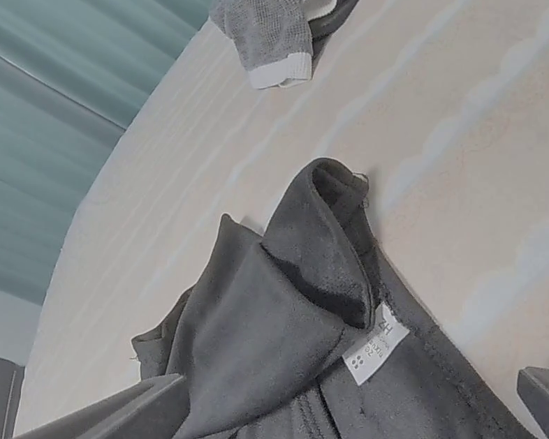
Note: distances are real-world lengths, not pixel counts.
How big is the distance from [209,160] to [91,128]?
1567 millimetres

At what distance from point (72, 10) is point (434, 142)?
5.533ft

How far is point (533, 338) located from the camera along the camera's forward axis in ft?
0.316

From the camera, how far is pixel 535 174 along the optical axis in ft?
0.381

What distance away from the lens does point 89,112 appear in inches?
63.82

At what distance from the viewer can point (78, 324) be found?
61.0 cm

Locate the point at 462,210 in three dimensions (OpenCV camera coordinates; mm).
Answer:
(78, -3, 138)

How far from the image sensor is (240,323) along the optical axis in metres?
0.201

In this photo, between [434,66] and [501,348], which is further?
[434,66]

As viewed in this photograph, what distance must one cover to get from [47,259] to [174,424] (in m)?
2.579

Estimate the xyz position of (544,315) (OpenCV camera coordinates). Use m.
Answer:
(0.087, 0.033, 0.096)

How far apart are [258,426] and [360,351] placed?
7.5 cm

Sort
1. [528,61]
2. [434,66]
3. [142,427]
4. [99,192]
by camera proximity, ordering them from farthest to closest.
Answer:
[99,192], [434,66], [528,61], [142,427]

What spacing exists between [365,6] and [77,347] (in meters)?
0.629

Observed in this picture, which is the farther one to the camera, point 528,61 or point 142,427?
point 528,61

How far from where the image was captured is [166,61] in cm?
153.7

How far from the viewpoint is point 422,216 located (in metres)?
0.153

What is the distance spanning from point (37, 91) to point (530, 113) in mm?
1907

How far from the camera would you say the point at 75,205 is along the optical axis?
1.980m

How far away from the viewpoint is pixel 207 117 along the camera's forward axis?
1.599 feet

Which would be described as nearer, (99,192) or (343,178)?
(343,178)

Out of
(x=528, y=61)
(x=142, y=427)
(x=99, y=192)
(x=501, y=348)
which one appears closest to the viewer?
(x=142, y=427)

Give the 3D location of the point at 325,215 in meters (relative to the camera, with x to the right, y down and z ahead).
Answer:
(0.023, -0.002, 0.162)
